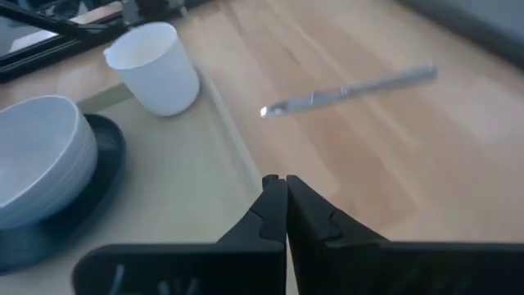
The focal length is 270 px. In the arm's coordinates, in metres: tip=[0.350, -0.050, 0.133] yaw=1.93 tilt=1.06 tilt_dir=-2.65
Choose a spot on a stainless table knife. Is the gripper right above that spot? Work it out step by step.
Stainless table knife: at (410, 77)
Where the gripper would land: (311, 276)
Error right in the image ~ 0.145 m
Error up in the image ~ 0.214 m
Image right, in the arm's axes = (cos(yaw), sin(yaw)) = (cos(1.93), sin(1.93)) = (-0.352, 0.936)
Image up, in the arm's axes = (-sin(yaw), cos(yaw)) = (-0.936, -0.352)
Move = error right * image right + error up * image up = 0.145 * (-0.352, 0.936) + 0.214 * (-0.936, -0.352) = (-0.251, 0.060) m
Target = tip + move = (0.350, -0.050) + (-0.251, 0.060) = (0.099, 0.010) m
Length of the move = sqrt((-0.251)**2 + 0.060**2) = 0.258 m
Lined up (within 0.02 m)? 0.258 >= 0.02, so no
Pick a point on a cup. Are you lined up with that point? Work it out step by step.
Cup: at (148, 49)
Where the gripper would land: (311, 276)
Error right in the image ~ -0.172 m
Error up in the image ~ 0.258 m
Image right, in the arm's axes = (cos(yaw), sin(yaw)) = (cos(1.93), sin(1.93)) = (-0.352, 0.936)
Image up, in the arm's axes = (-sin(yaw), cos(yaw)) = (-0.936, -0.352)
Move = error right * image right + error up * image up = -0.172 * (-0.352, 0.936) + 0.258 * (-0.936, -0.352) = (-0.181, -0.252) m
Target = tip + move = (0.350, -0.050) + (-0.181, -0.252) = (0.169, -0.302) m
Length of the move = sqrt((-0.181)**2 + (-0.252)**2) = 0.310 m
Lined up (within 0.02 m)? 0.310 >= 0.02, so no
